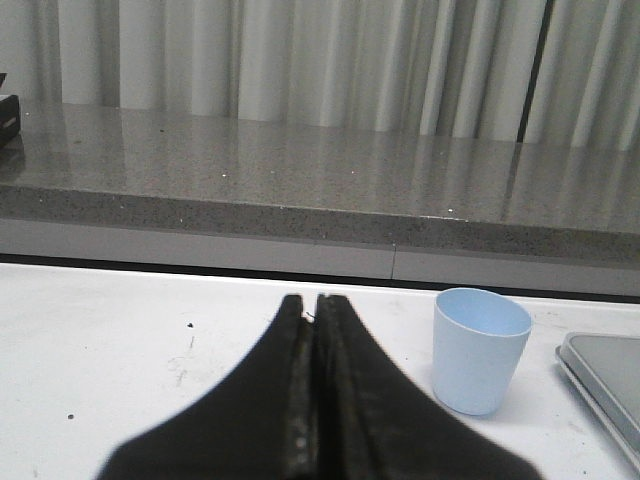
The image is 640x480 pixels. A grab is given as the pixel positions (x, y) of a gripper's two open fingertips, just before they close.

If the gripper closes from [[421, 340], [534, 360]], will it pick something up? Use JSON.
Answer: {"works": true}

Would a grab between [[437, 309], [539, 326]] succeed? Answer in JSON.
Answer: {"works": false, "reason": "slips"}

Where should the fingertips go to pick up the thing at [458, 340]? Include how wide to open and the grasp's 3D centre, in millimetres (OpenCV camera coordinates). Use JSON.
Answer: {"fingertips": [[421, 325], [534, 356]], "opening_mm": 90, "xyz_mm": [129, 100, 411]}

